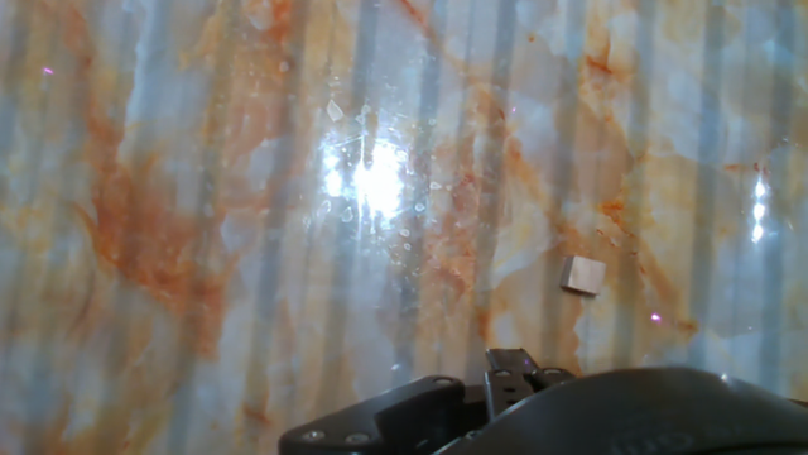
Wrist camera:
**Question:** Does the small block at column 585, row 271 fit in 1 cm of space side to side?
**Answer:** No.

**Question:** What depth does the camera see the small block at column 585, row 271 at?
**Answer:** 34.3 cm.

